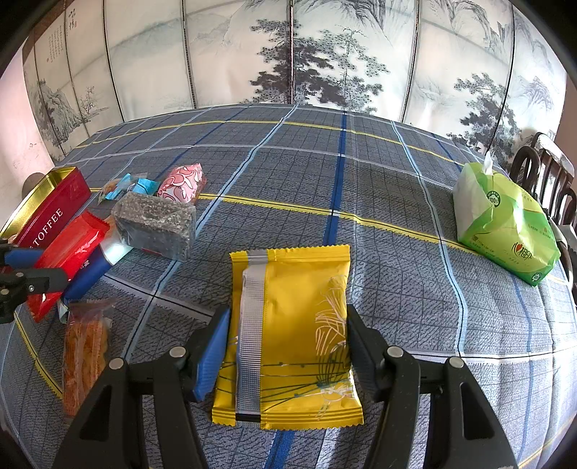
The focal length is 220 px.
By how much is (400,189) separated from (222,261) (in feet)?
0.616

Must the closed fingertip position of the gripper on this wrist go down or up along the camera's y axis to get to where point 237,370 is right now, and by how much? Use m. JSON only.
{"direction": "down", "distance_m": 0.019}

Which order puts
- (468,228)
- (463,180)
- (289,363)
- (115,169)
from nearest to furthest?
1. (289,363)
2. (468,228)
3. (463,180)
4. (115,169)

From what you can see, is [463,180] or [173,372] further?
[463,180]

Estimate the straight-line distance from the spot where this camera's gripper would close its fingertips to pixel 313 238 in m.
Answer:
0.059

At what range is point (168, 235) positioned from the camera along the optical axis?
0.411ft

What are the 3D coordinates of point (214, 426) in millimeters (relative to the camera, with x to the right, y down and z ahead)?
(-35, 89, 80)

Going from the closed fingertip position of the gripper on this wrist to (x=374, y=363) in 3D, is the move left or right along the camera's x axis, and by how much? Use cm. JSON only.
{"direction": "right", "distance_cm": 3.1}

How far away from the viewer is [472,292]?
12.6cm

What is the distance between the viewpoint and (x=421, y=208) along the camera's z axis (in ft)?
0.613

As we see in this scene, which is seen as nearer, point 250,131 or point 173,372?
point 173,372

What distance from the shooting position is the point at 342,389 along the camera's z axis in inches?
3.26

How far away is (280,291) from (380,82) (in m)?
0.954

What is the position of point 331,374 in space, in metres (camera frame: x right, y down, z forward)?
(0.021, 0.056, 0.087)

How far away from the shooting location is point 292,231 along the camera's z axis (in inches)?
6.54

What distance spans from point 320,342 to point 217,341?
1.81 inches

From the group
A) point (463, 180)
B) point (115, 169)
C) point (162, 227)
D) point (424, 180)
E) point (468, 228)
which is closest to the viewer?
point (162, 227)

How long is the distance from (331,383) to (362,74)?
968mm

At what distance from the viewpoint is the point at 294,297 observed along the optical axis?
109 mm

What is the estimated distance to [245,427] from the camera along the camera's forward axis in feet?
0.266

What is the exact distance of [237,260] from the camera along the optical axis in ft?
0.413

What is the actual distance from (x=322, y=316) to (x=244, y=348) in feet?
0.132

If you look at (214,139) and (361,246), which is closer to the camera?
(361,246)

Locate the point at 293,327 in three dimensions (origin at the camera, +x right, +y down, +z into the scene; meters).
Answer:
(0.004, 0.037, 0.100)

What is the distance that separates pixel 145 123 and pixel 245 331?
1.970ft

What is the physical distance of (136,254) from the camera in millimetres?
154

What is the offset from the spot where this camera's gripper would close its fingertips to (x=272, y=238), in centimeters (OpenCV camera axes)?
(-1.0, -4.5, 3.3)
